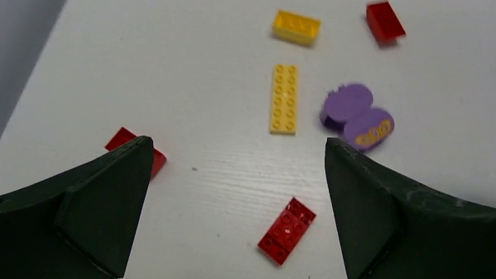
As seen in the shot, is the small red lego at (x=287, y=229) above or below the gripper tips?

Below.

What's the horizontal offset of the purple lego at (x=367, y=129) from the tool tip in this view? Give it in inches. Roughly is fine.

6 in to the right.

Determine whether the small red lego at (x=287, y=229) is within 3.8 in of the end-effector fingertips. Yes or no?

No.

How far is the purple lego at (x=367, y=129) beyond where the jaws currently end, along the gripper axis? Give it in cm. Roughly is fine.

About 14 cm.

